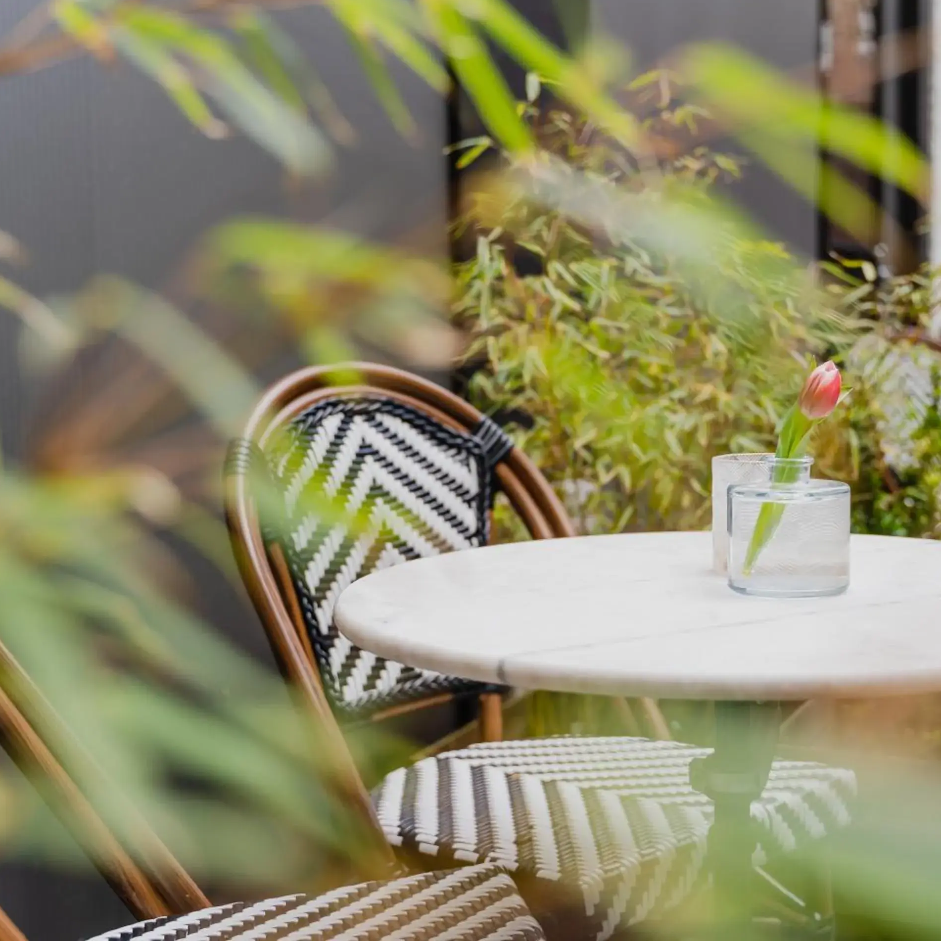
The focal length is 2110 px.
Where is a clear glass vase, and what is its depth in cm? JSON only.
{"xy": [788, 533], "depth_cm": 172.3}
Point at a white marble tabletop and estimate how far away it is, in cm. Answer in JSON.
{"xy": [733, 634], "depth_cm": 162.6}
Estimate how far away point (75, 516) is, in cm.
125.2
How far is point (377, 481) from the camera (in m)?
2.18
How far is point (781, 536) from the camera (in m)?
1.73
